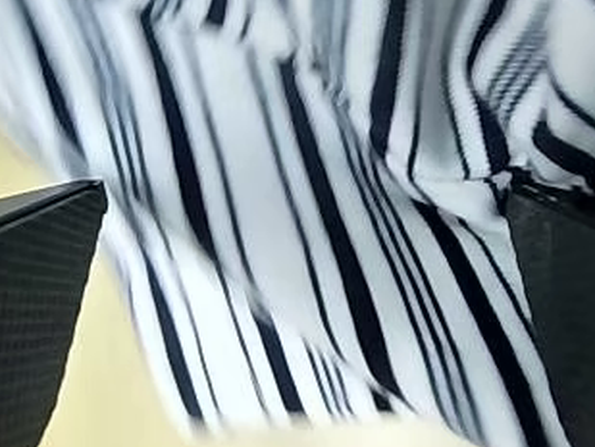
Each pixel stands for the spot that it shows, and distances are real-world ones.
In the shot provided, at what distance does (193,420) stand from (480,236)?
77 millimetres

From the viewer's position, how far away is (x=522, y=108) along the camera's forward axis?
80 mm

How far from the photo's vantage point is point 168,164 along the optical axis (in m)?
0.112

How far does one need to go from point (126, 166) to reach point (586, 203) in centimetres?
8.3

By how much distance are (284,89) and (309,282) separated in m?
0.036

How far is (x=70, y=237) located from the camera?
0.091 meters

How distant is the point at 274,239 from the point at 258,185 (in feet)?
0.035

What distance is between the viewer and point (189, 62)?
0.106 metres

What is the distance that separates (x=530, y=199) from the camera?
87 mm

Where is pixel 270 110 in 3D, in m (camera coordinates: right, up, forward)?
(-0.005, 0.020, 0.103)

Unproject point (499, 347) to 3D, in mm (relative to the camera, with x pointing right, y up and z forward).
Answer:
(35, -21, 100)

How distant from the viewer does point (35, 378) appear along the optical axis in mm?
81

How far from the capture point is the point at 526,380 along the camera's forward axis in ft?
0.327

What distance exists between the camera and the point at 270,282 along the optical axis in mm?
113

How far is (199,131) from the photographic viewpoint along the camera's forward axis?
0.109 metres

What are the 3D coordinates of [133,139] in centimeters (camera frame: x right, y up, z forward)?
(-3.2, 1.6, 11.3)

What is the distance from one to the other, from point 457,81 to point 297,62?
2.8cm

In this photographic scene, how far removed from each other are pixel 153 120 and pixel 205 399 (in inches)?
2.41
